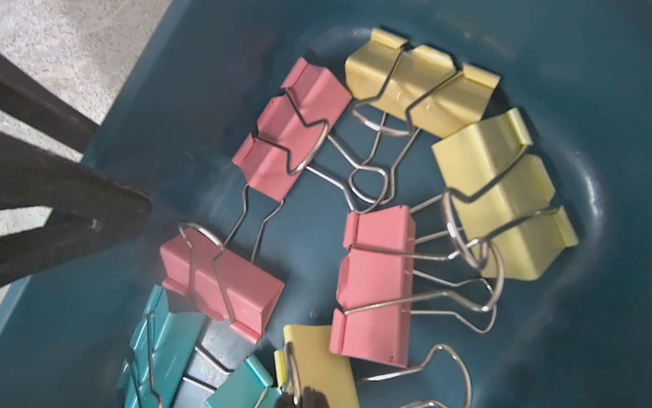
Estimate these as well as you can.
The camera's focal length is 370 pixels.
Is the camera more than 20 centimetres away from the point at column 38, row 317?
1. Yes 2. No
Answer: 2. No
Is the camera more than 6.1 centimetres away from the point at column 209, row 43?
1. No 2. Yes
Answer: 2. Yes
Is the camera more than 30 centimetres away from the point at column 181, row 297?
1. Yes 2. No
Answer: 2. No
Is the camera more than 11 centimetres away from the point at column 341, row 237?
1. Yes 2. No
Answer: 1. Yes
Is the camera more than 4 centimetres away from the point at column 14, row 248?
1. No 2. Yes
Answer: 2. Yes
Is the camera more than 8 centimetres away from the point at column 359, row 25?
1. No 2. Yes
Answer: 2. Yes
